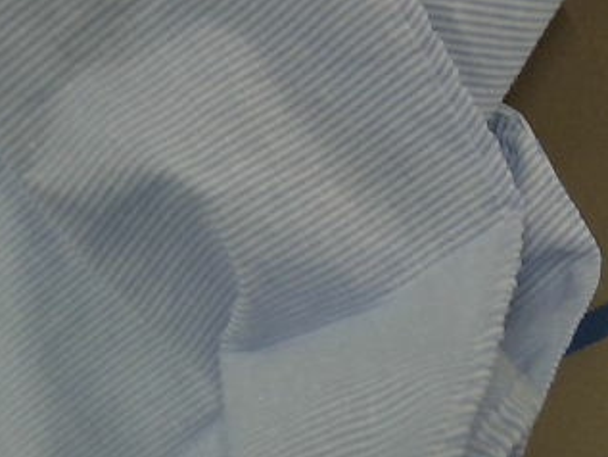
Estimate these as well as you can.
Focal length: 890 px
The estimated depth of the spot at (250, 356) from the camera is 24 cm.
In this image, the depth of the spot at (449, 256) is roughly 25 cm.
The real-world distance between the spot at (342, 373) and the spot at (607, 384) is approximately 10 cm.
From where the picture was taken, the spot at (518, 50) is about 26 cm away.
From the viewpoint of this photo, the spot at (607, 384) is 27 cm away.
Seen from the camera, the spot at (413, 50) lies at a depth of 25 cm.
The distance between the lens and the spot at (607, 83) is 24 cm.
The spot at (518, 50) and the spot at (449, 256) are 6 cm apart.
